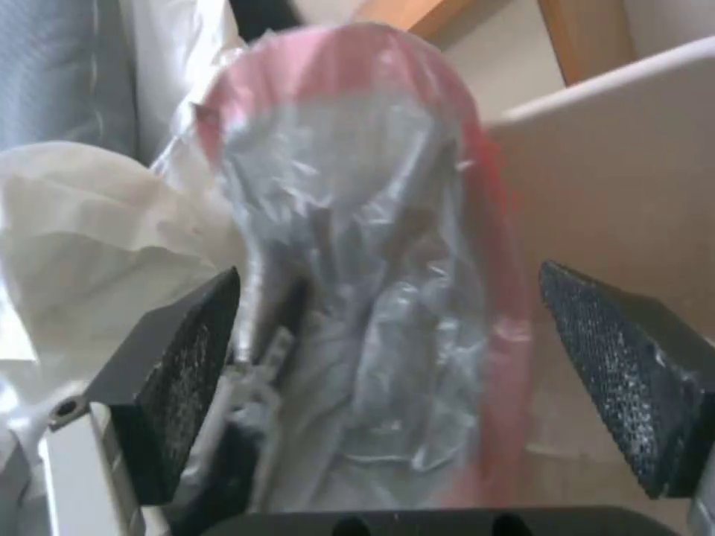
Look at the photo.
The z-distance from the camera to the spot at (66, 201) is 33.9 cm.
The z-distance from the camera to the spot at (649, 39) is 53.2 cm.
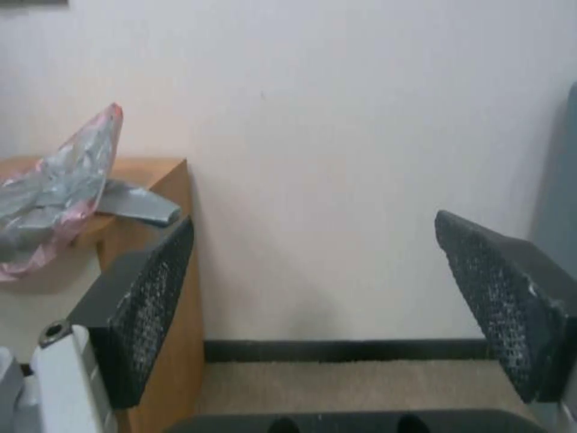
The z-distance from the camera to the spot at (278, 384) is 76.8 cm.
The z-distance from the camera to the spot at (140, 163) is 63.3 cm.
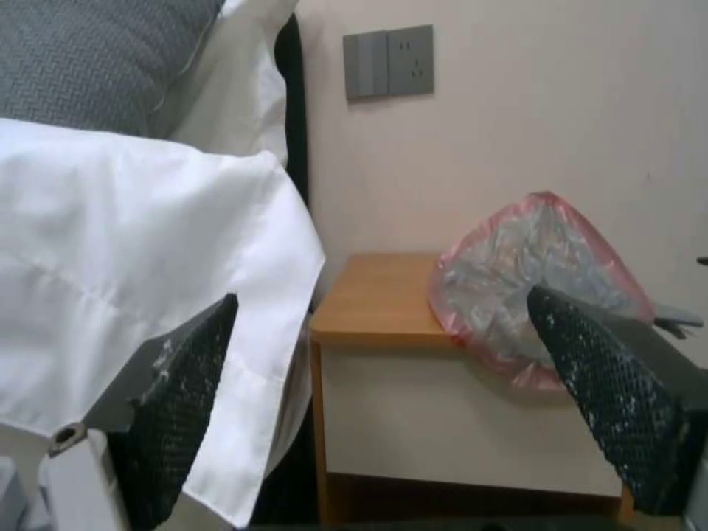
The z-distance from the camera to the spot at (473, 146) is 70.2 cm.
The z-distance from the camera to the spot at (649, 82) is 63.6 cm.
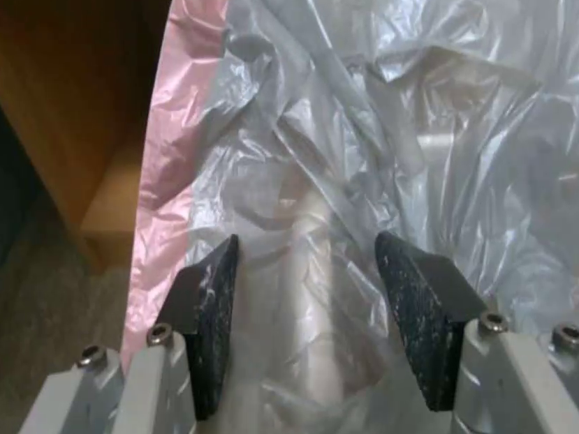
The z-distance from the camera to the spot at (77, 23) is 37.8 cm.
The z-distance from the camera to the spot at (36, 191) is 48.1 cm.
